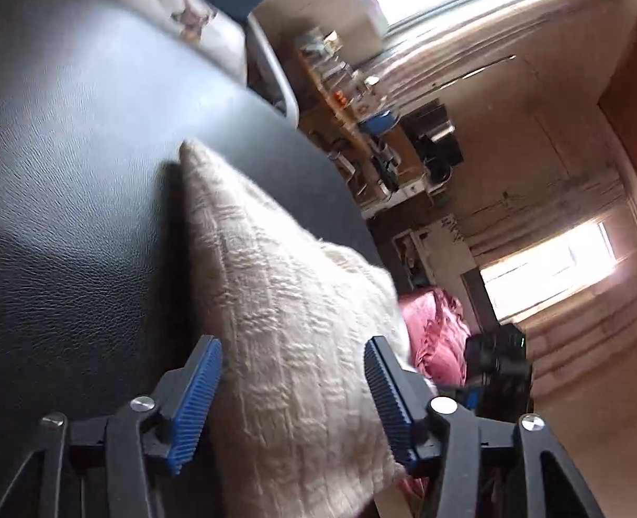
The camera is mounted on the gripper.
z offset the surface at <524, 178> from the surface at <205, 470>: 91.7 in.
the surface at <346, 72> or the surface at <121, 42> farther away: The surface at <346, 72>.
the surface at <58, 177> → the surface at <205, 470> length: 7.7 in.
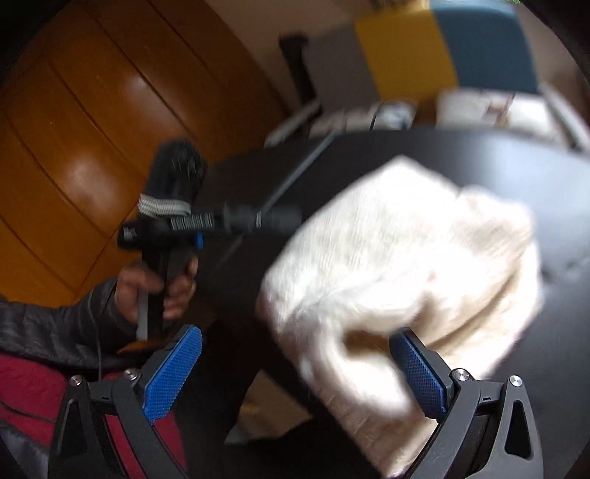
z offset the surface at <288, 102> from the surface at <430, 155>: 42.9 in.
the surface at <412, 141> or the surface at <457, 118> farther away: The surface at <457, 118>.
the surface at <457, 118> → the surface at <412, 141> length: 14.4 in.
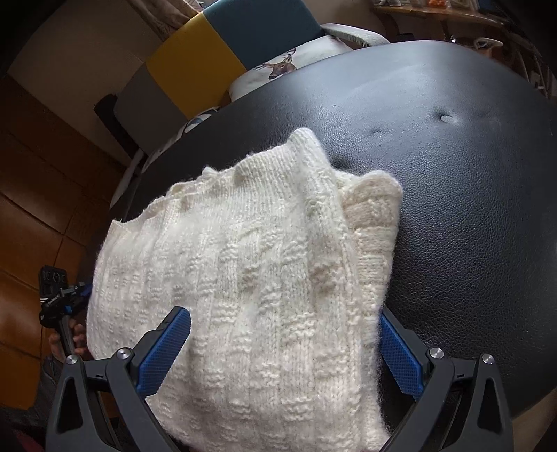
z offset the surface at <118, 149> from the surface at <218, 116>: 30.6 in.
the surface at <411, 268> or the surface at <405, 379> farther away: The surface at <411, 268>.
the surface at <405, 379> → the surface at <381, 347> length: 1.1 in.
